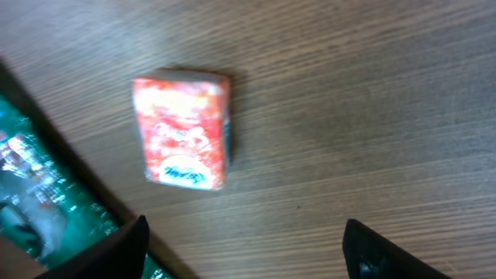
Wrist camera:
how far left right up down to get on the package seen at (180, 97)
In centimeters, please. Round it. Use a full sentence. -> The gripper is lined up with the package seen at (180, 97) once it moves 4 centimeters left and 3 centimeters up.
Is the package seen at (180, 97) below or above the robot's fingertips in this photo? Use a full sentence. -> In the photo, the package seen at (180, 97) is above the robot's fingertips.
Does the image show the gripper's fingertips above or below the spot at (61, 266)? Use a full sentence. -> The gripper's fingertips appear above the spot at (61, 266) in the image.
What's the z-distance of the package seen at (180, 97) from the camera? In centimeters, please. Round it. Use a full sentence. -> The camera is separated from the package seen at (180, 97) by 14 centimeters.
